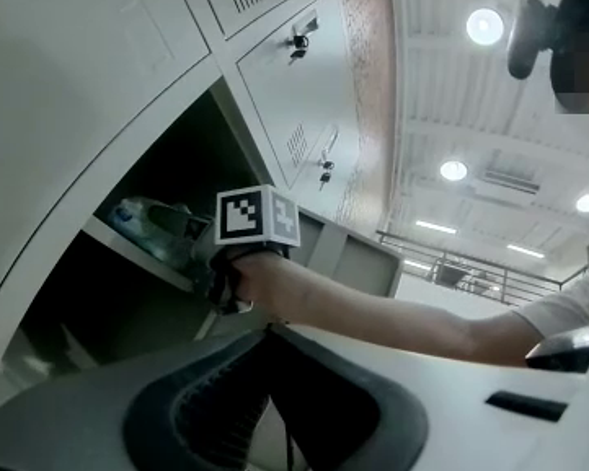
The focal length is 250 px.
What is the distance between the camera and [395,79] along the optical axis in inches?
136.28

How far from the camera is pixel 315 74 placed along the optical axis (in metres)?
0.446

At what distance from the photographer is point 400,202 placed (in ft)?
19.552

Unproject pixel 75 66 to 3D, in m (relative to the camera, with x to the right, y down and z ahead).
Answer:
(-0.164, -0.127, 0.117)

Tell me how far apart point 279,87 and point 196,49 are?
6.90 inches

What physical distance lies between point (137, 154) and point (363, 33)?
7.909 feet

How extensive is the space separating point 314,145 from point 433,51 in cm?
409.2

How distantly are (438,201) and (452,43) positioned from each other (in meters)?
3.511

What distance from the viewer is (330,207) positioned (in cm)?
76.4

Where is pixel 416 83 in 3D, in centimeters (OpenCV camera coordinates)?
(213.0, -249.2, 352.8)

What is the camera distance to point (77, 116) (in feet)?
0.442

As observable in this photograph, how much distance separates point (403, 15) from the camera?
2499mm

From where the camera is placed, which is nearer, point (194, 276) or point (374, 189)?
point (194, 276)

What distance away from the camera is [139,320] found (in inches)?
15.77

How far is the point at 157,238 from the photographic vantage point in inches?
13.78

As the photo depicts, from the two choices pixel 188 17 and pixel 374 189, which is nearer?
pixel 188 17

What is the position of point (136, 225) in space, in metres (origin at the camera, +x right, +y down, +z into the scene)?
(-0.247, -0.011, 0.339)

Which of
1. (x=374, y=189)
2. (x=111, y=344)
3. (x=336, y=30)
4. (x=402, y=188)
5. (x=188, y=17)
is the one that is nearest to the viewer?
(x=188, y=17)

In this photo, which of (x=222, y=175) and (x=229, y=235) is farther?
(x=222, y=175)

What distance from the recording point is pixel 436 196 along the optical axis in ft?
17.515

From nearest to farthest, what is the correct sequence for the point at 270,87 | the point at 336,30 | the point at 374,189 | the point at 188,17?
the point at 188,17, the point at 270,87, the point at 336,30, the point at 374,189

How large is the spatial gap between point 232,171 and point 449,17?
407.5cm

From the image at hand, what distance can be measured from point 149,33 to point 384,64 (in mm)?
3383
